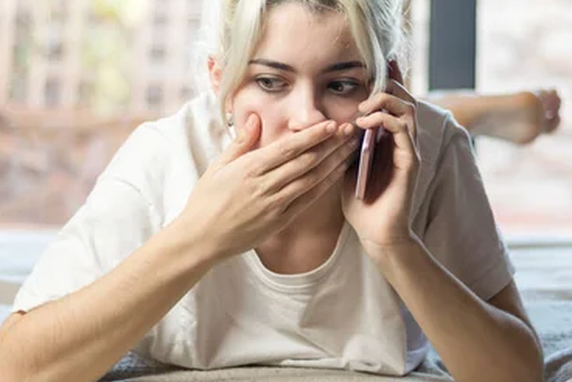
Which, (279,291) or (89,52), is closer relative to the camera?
(279,291)

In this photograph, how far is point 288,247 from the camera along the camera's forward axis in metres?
1.27

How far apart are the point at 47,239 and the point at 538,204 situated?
366cm

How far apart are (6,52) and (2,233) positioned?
115 inches

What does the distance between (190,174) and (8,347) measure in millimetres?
272

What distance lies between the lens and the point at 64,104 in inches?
199

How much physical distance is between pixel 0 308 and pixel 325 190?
2.34 feet

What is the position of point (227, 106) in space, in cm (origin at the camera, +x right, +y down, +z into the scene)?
(-7, -10, 121)

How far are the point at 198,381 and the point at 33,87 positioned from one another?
4.04 metres

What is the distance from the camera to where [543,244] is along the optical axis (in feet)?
6.93

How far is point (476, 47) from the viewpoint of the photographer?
2.79 meters

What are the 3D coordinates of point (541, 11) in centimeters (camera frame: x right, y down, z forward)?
(131, -92, 540)

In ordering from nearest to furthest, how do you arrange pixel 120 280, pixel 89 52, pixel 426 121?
1. pixel 120 280
2. pixel 426 121
3. pixel 89 52

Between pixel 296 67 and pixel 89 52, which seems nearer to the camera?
pixel 296 67

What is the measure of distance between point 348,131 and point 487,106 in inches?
38.8

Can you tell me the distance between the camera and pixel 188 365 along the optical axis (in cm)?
129

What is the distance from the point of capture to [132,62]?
16.6 feet

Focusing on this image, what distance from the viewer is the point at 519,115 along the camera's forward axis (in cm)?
199

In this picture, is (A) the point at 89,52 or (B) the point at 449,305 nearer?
(B) the point at 449,305

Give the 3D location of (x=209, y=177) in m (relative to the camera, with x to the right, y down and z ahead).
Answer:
(-0.08, -0.01, 1.09)

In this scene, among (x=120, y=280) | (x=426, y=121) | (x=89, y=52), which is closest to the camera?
(x=120, y=280)

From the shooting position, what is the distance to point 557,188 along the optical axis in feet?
17.8

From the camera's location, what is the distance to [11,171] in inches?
203
